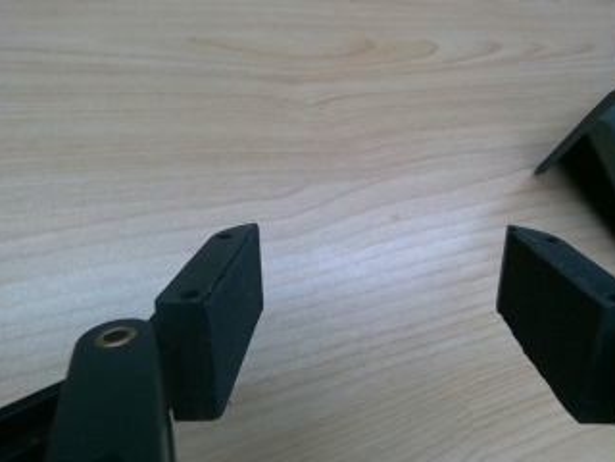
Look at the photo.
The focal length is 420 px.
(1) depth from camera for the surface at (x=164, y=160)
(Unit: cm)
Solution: ~17.3 cm
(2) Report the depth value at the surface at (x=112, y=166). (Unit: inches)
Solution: ~6.6 in
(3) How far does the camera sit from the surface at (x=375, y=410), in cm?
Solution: ~13.9 cm
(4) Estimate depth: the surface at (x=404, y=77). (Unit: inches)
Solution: ~8.9 in
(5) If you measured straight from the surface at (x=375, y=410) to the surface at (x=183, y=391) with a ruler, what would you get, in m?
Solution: ~0.084 m
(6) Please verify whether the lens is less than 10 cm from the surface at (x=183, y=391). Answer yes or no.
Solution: yes
